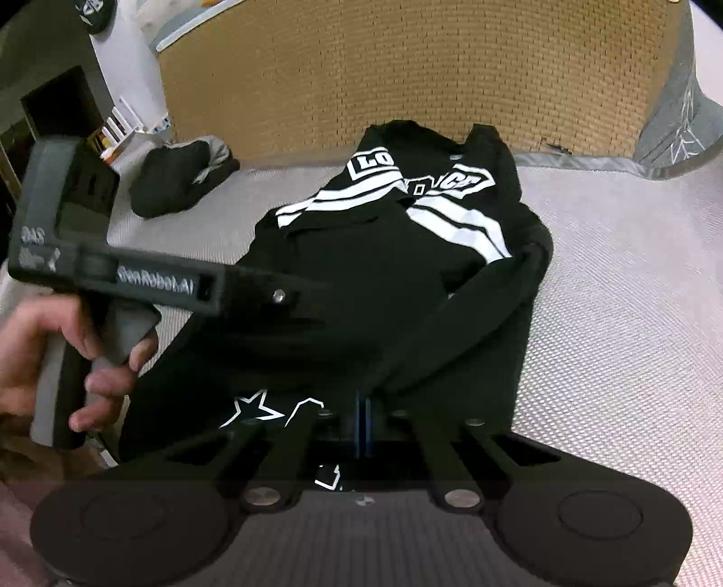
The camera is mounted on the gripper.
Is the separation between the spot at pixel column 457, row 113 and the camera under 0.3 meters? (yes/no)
no
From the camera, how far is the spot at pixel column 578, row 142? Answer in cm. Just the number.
38.0
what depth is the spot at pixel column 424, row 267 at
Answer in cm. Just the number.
28.7
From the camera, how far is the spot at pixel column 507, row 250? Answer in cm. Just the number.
26.9
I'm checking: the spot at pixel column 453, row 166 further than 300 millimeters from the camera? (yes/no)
yes
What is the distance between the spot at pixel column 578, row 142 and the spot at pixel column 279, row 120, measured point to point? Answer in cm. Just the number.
55.4
